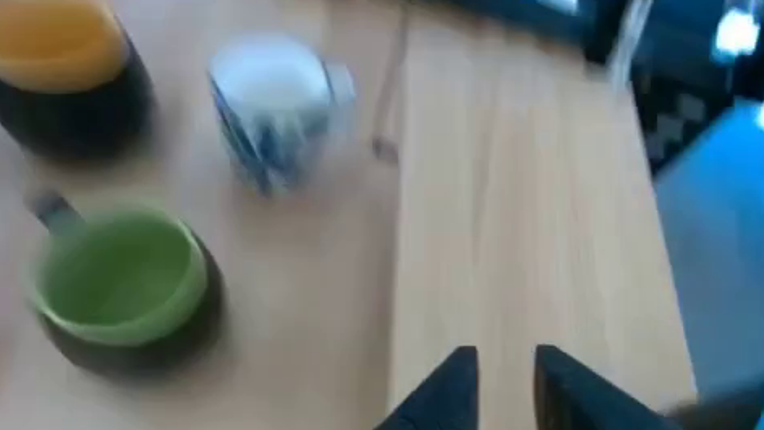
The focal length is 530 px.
**Question:** In this frame rotated by 180 degrees, is the blue-patterned mug at (x=282, y=91) to the right or left of the yellow-lined mug at (x=46, y=42)?
**Answer:** left

**Question:** If the picture were mirrored horizontally, on which side of the yellow-lined mug at (x=46, y=42) would the blue-patterned mug at (x=282, y=91) show up, left or right?
**Answer:** left

